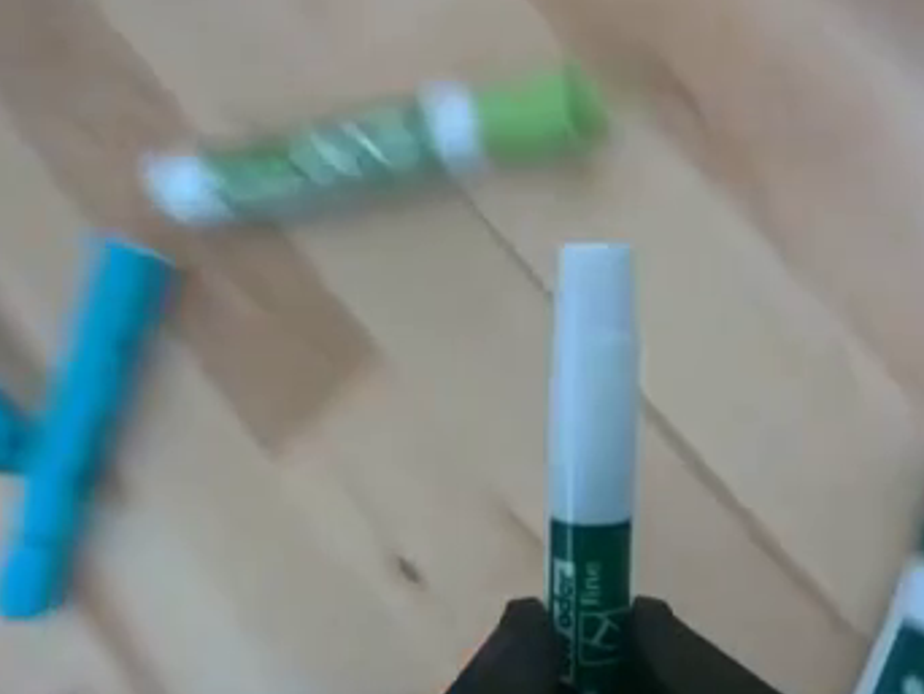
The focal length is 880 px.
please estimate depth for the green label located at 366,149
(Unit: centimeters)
Roughly 21.4 centimeters
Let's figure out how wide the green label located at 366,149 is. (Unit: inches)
Roughly 0.7 inches
